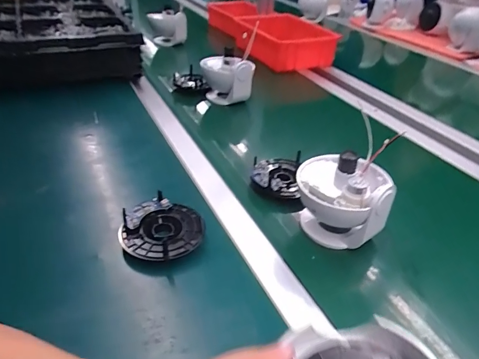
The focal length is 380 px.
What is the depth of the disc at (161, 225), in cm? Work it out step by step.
Endpoints: (118, 230), (204, 230)
Actual size ≈ 10.9 cm
Size in the image = 204 - 118 = 86 px
Distance = focal length * actual size / size in the image = 380 * 10.9 / 86 = 48.2 cm
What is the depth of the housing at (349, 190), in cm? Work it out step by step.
Endpoints: (404, 132), (310, 238)
Actual size ≈ 18.7 cm
Size in the image = sqrt((404 - 310)^2 + (238 - 132)^2) = 142 px
Distance = focal length * actual size / size in the image = 380 * 18.7 / 142 = 50.0 cm
